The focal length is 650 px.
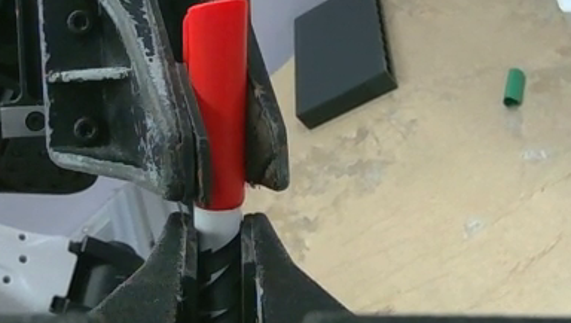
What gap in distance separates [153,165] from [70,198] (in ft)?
2.312

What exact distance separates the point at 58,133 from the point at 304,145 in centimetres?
48.1

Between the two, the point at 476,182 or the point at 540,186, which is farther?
the point at 476,182

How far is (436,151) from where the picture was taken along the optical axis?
540 millimetres

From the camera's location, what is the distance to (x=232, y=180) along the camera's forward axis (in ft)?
0.397

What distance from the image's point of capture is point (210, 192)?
11.9cm

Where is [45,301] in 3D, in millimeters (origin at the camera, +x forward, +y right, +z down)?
(446, -167, 97)

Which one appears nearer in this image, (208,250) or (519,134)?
(208,250)

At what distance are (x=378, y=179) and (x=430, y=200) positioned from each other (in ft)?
0.190

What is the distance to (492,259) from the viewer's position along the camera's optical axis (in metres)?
0.458

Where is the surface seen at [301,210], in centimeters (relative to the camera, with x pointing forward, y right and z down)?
(59.7, 1.3, 4.4)

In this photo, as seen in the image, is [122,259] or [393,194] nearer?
[122,259]

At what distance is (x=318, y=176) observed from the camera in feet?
1.994

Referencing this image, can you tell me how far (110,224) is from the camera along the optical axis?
0.776 meters

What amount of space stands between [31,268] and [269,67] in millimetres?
398

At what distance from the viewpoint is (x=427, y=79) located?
590mm

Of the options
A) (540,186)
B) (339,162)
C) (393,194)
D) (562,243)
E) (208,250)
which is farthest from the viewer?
(339,162)

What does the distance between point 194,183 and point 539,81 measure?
45.8 cm

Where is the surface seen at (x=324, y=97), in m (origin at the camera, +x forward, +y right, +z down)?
(0.626, 0.037, -0.062)

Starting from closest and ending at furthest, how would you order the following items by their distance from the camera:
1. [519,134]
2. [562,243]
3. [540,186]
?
[562,243], [540,186], [519,134]

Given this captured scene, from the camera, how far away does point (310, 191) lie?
0.603m

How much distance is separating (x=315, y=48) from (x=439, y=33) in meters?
0.131

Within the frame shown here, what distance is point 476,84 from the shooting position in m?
0.553
